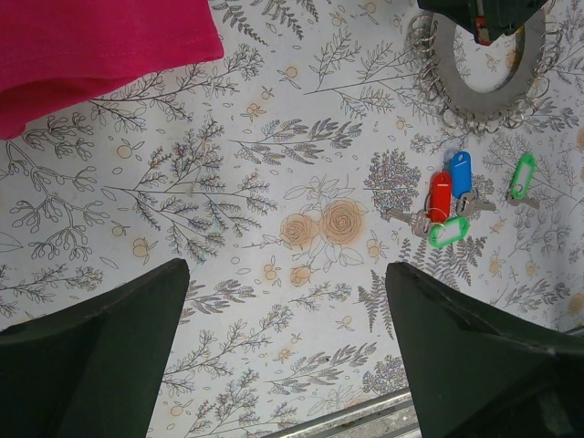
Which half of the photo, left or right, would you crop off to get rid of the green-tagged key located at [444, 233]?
right

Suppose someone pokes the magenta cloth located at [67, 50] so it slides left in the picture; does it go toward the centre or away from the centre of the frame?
away from the centre

